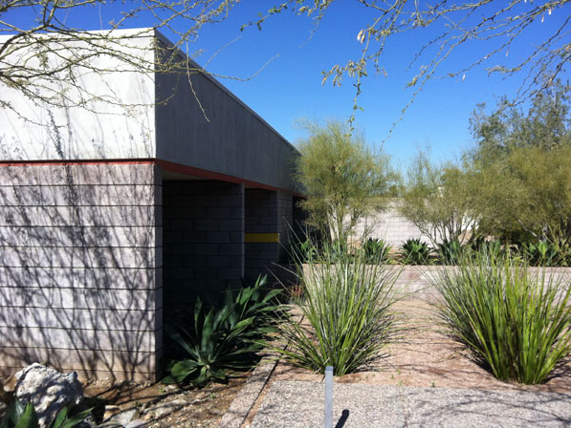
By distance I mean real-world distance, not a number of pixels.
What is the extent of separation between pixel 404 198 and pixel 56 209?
481 inches

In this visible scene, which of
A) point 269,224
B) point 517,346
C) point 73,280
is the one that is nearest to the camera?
point 517,346

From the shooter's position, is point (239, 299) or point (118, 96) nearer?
point (118, 96)

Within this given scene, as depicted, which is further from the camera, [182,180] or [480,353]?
[182,180]

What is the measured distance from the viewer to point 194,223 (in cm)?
940

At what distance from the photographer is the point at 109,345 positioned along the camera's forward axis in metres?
6.01

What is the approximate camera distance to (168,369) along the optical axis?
5.86 metres

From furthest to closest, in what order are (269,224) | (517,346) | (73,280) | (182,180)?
1. (269,224)
2. (182,180)
3. (73,280)
4. (517,346)

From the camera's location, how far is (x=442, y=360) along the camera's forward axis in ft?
19.1

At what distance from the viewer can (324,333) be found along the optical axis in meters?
5.44

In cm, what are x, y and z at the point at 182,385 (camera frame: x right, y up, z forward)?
(-121, -201, 585)

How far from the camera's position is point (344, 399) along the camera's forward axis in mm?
4602

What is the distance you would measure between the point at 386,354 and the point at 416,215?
1053cm

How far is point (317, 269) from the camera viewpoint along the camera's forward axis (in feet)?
19.3

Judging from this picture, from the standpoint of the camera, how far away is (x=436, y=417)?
13.6 feet

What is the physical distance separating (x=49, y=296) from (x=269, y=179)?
661 centimetres

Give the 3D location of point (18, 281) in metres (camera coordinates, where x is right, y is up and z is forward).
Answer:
(-3.32, -0.84, 6.20)

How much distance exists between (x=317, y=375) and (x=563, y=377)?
99.8 inches

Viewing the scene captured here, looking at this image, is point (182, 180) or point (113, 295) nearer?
point (113, 295)

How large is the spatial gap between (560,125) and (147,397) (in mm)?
28886

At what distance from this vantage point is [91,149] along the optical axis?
5.95 m

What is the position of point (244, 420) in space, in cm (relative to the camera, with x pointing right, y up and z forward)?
(-36, -180, 433)

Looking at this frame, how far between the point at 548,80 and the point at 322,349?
137 inches
